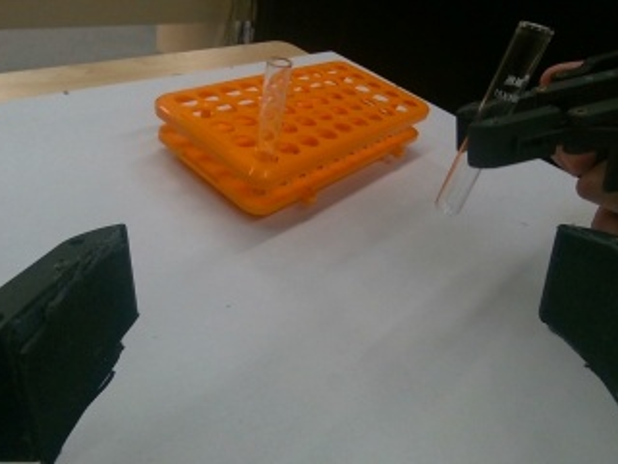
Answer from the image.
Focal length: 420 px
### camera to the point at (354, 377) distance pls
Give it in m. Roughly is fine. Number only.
0.23

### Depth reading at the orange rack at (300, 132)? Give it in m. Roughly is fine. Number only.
0.32

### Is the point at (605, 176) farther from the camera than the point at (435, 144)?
No.

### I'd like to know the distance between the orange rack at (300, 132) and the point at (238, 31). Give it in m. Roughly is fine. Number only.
1.73

